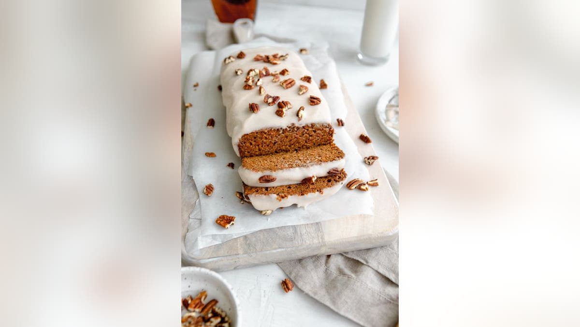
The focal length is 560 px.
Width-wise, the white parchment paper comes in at 8.9 inches.
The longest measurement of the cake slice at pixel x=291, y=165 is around 4.5 inches.
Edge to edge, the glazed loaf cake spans 4.7 inches.
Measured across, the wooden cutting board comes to 9.2 inches.
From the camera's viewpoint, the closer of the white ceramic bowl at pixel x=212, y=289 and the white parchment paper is the white ceramic bowl.
